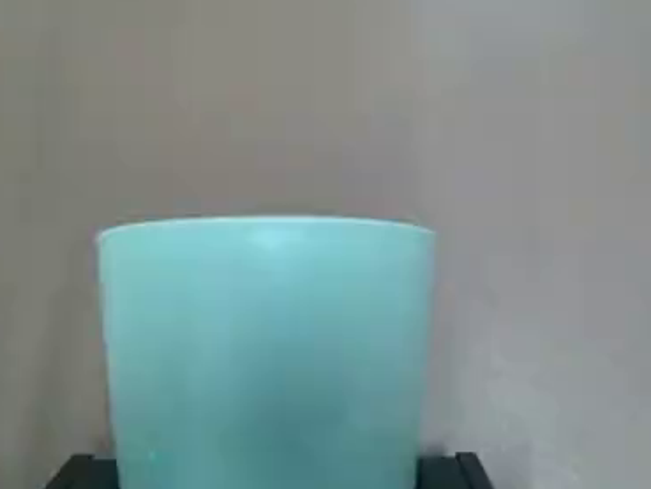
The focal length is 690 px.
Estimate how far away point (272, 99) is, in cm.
19.7
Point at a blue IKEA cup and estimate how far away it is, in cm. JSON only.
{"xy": [265, 338], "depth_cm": 11.6}
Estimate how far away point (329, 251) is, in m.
0.117
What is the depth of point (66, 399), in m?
0.179
